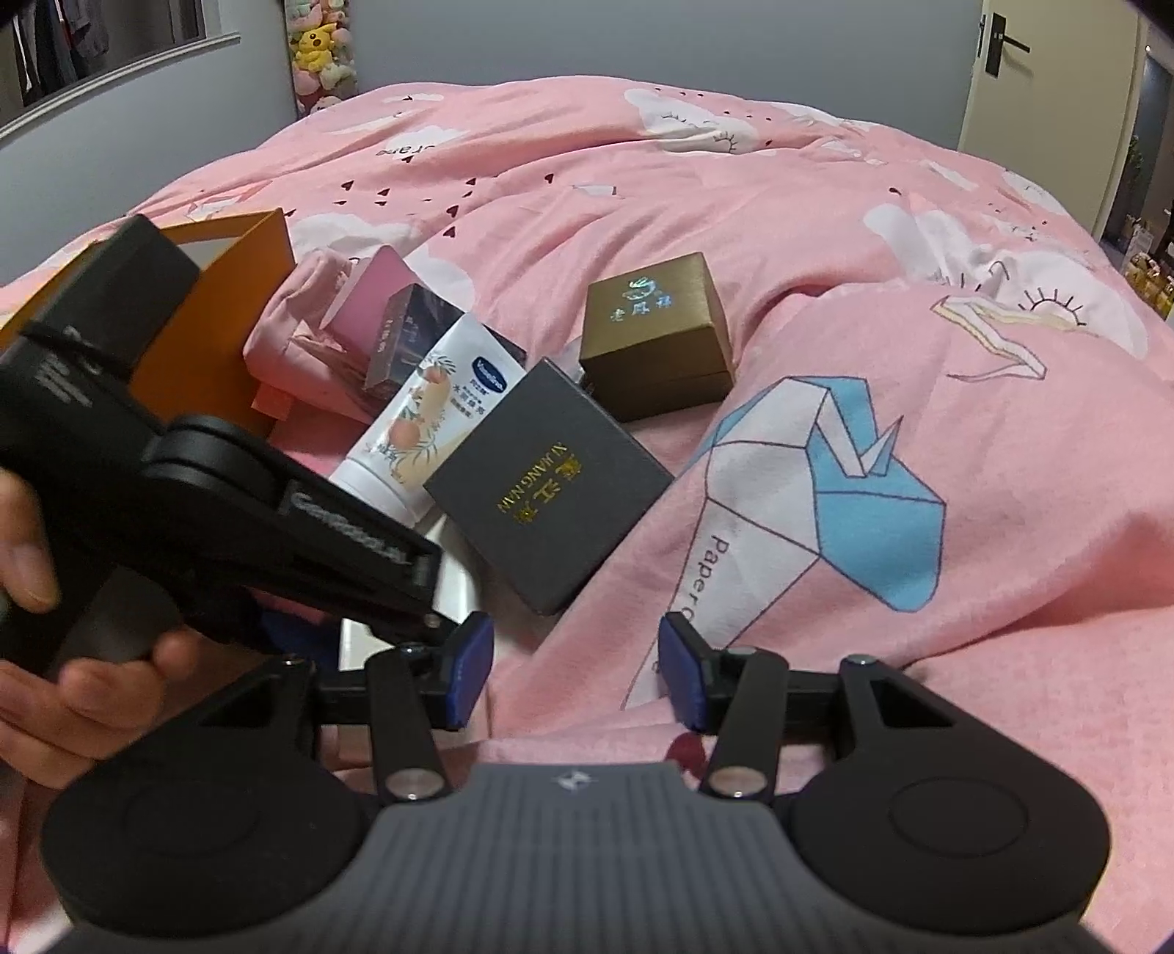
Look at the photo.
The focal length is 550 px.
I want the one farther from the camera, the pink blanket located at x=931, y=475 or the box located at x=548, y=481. Comparing the box located at x=548, y=481 and the pink blanket located at x=931, y=475, the more distant object is the box.
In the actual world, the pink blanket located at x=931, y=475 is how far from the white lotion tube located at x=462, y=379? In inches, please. The direct distance between the pink blanket located at x=931, y=475 and the white lotion tube located at x=462, y=379 works out to 8 in.
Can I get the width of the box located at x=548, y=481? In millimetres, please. The width of the box located at x=548, y=481 is 70 mm.
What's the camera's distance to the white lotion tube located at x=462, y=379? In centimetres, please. The white lotion tube located at x=462, y=379 sits 24 cm from the camera.
